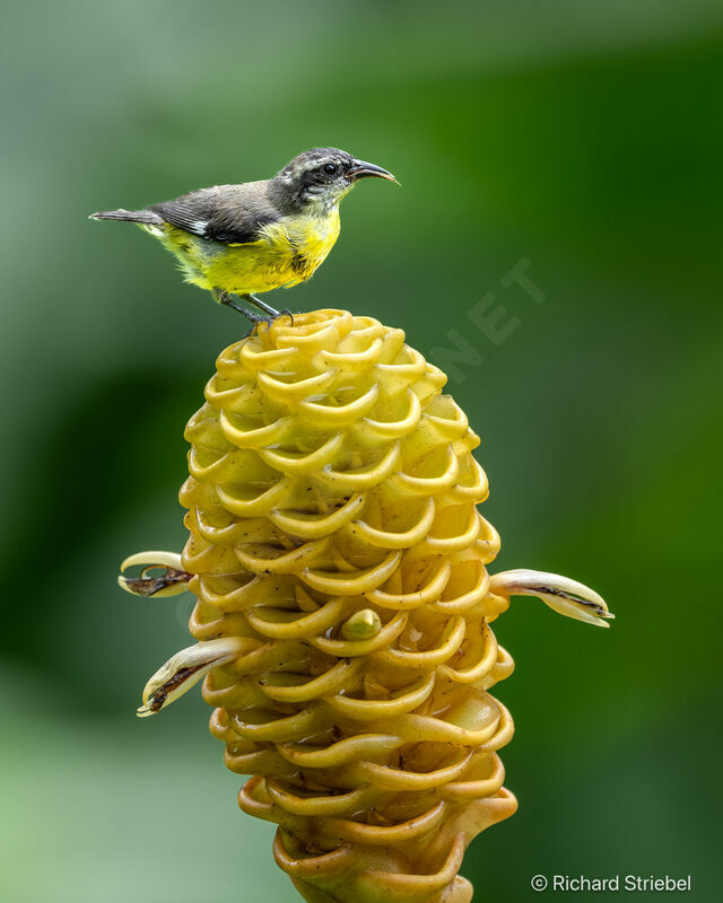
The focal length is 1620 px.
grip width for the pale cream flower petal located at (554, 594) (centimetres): 1.0
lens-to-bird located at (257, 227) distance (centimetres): 56.9
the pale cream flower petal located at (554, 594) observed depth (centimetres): 47.8
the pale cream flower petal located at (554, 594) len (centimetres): 3.7
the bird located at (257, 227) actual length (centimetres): 10.9
